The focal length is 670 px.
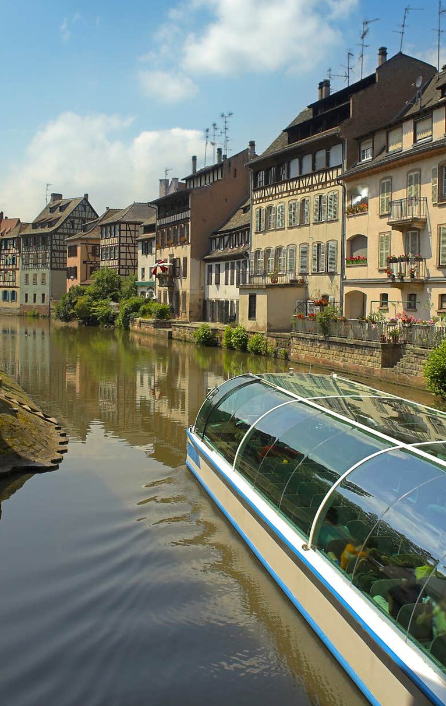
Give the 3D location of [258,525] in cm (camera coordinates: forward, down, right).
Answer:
(781, 199, 41)

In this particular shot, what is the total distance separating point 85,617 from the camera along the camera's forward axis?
6.66m

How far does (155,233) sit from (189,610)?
55.8m

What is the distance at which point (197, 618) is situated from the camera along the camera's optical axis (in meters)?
6.76

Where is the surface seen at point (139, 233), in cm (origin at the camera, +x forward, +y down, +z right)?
(6825, -1208, -848)

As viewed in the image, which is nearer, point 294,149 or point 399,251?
point 399,251

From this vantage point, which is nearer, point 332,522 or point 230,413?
point 332,522

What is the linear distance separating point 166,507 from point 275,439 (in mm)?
2595

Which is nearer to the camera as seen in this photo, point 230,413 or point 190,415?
point 230,413

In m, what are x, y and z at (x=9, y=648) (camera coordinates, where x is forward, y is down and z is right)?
(6.12, 2.67, -1.93)

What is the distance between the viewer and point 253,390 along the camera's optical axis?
10190 millimetres

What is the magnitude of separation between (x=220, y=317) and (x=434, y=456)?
43635 mm

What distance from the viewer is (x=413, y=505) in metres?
5.46

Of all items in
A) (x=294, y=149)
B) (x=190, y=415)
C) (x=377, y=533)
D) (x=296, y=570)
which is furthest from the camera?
(x=294, y=149)

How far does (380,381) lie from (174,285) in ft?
106

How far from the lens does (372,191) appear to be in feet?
101

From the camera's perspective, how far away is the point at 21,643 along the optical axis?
6186 mm

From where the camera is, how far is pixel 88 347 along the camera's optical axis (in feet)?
128

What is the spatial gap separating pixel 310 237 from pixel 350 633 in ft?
107

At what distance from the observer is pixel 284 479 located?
25.2ft

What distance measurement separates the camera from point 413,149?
89.9 ft

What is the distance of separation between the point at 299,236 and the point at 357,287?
7.01 metres

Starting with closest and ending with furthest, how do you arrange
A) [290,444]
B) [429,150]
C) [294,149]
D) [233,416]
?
[290,444] < [233,416] < [429,150] < [294,149]
